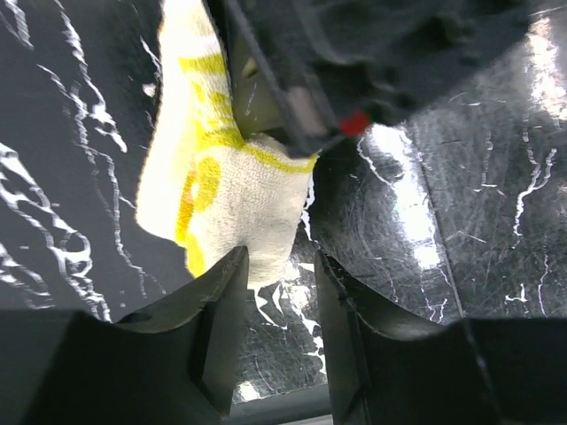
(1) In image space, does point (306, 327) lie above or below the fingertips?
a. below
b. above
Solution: a.
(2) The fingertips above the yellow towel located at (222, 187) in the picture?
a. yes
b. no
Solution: b.
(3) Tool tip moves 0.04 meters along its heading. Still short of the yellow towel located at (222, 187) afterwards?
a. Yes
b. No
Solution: b.
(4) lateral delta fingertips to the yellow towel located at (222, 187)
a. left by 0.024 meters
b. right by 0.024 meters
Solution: a.
